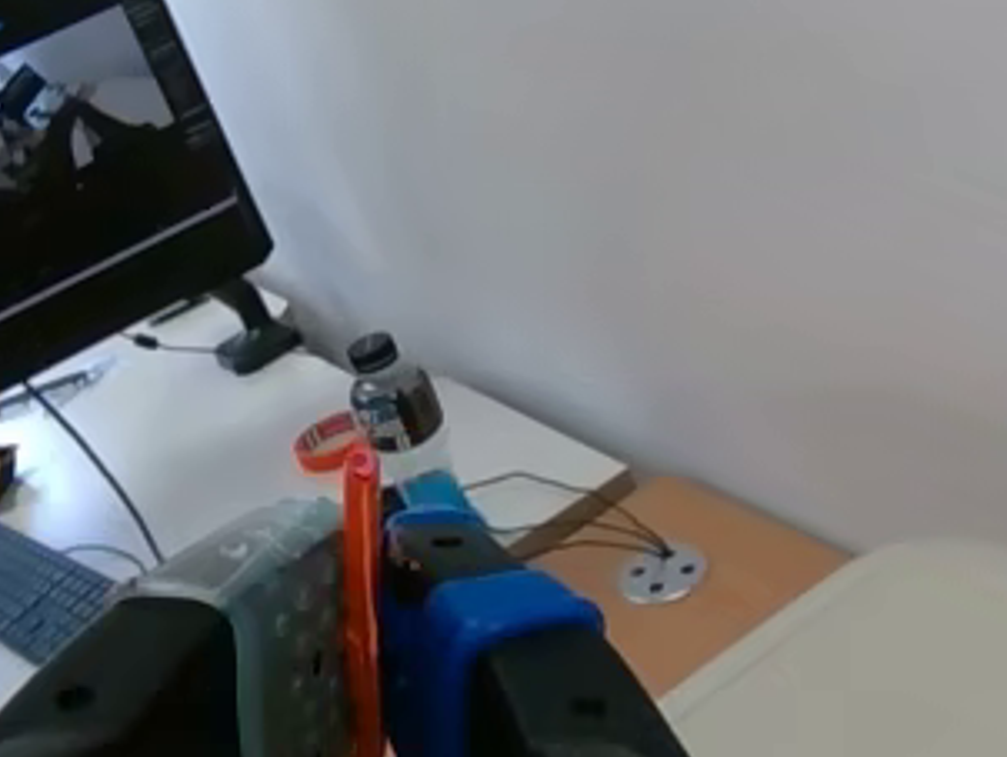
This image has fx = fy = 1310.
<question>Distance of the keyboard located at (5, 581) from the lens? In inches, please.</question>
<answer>about 55.3in</answer>
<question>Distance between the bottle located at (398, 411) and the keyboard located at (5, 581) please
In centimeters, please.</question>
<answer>about 57.7cm</answer>
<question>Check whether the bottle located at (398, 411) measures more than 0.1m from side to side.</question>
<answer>nope</answer>
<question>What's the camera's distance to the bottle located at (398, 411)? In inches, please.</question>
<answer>about 42.5in</answer>
